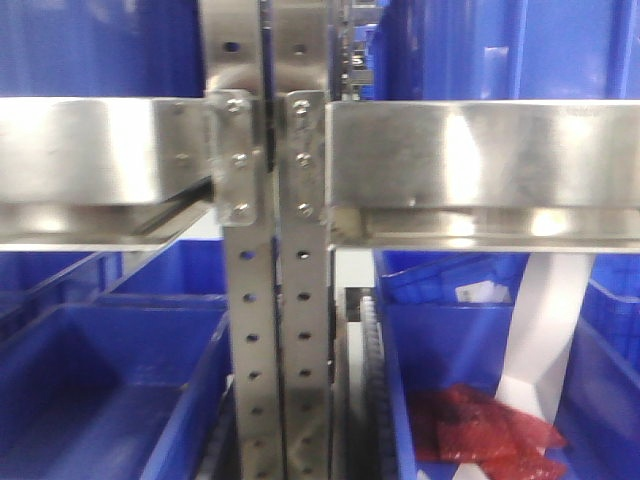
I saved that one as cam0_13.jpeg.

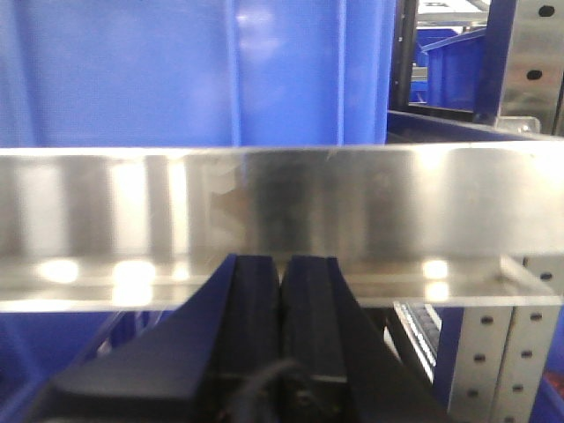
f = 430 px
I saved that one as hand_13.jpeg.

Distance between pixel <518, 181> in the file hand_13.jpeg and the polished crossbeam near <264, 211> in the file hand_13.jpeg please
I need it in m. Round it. 0.14 metres
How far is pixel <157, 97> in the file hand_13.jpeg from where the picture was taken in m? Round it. 0.24 metres
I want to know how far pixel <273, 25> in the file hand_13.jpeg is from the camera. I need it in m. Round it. 0.23 metres
